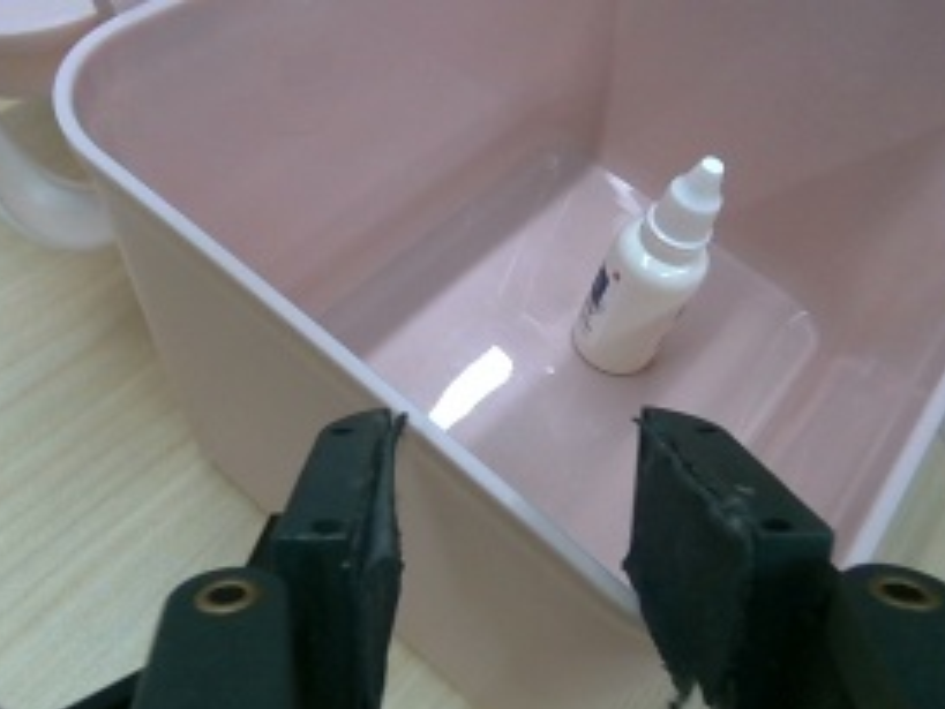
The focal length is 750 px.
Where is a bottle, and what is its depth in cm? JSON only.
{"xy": [652, 271], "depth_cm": 22.7}
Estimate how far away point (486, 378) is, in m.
0.260
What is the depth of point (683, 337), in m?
0.281
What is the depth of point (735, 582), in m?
0.070
